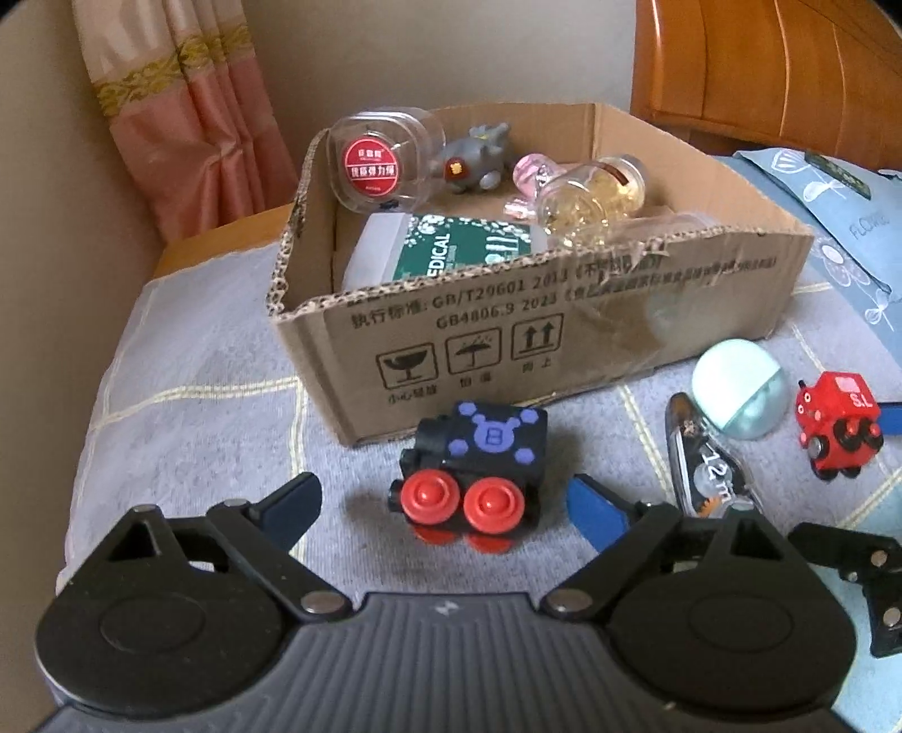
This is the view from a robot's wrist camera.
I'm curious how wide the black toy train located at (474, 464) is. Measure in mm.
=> 49 mm
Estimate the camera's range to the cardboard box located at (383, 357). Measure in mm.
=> 141 mm
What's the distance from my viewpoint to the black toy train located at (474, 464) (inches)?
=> 5.5 in
